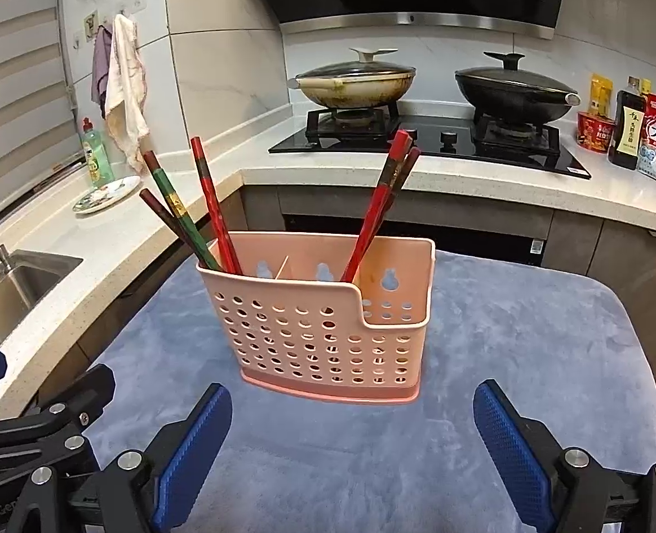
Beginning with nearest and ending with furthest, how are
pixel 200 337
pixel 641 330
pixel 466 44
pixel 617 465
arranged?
pixel 617 465
pixel 200 337
pixel 641 330
pixel 466 44

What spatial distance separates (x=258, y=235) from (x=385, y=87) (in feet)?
2.128

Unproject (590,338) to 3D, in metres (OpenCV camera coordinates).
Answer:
(0.320, 0.082, 0.332)

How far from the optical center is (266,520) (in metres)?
0.225

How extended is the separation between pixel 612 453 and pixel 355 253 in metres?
0.312

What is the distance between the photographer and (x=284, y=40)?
1076mm

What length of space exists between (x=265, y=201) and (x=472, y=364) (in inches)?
23.80

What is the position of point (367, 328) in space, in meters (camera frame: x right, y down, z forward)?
(0.029, 0.046, 0.257)

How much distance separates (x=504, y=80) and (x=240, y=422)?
800 millimetres

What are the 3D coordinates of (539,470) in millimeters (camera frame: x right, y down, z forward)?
(52, 50, 64)

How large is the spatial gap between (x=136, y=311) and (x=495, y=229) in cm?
68.8

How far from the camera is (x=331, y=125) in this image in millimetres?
920

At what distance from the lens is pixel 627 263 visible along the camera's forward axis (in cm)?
56.0

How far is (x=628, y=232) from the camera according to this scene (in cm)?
52.8

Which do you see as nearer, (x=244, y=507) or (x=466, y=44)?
(x=244, y=507)

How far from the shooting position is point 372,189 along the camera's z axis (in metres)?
0.692

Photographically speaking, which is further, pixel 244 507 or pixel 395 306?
pixel 395 306

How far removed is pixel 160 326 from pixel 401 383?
0.323 m

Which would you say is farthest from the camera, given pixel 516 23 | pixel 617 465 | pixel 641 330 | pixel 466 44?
pixel 466 44

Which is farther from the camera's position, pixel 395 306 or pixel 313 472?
pixel 395 306

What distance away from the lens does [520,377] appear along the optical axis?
309mm

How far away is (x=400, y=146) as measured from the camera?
21.9 cm

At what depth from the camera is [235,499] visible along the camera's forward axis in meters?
0.241
